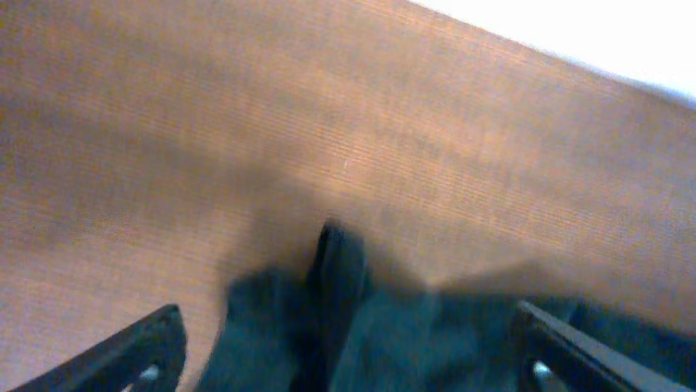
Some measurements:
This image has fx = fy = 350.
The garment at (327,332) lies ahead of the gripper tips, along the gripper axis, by 5.0 centimetres.
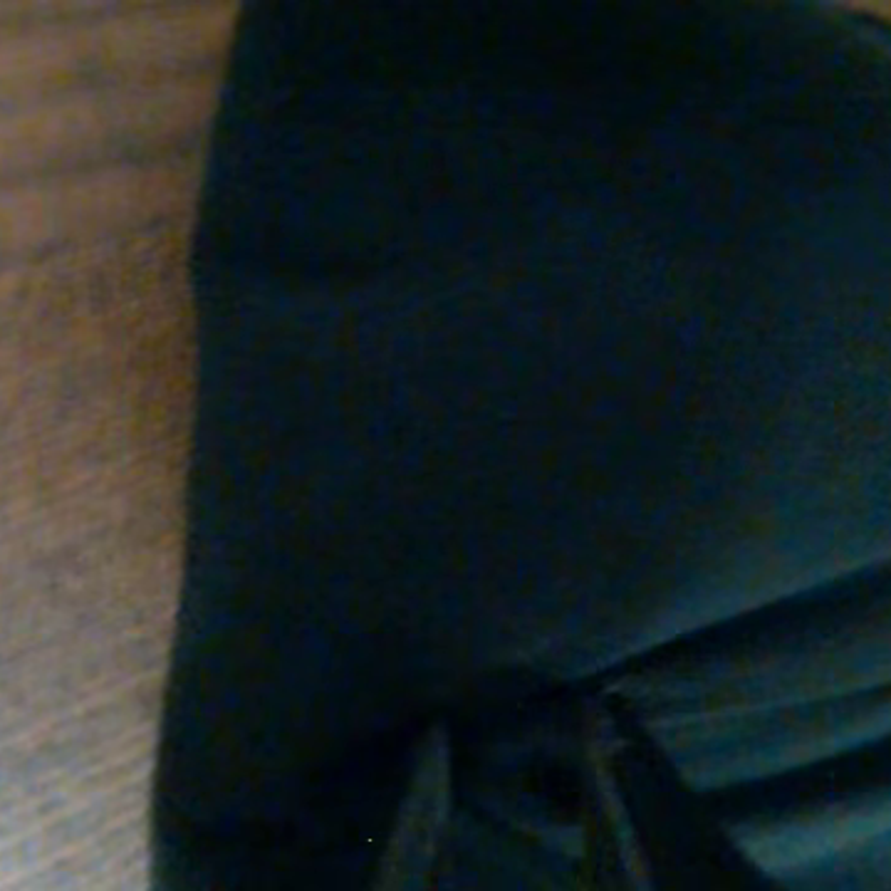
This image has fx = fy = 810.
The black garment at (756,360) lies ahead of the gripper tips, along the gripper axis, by 4.0 centimetres.
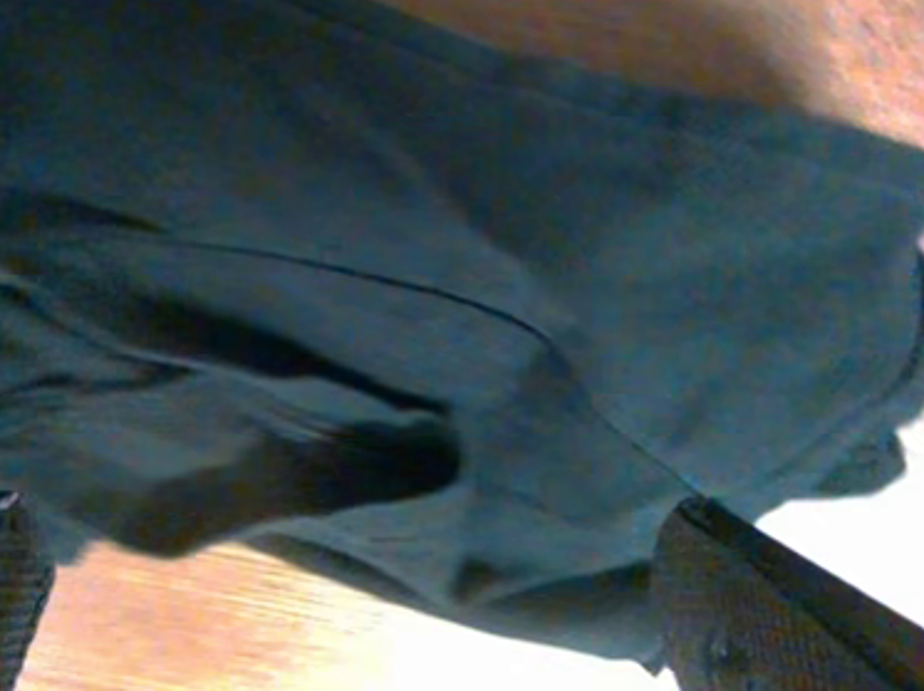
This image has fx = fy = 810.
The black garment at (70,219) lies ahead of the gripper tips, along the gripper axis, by 8.9 centimetres.
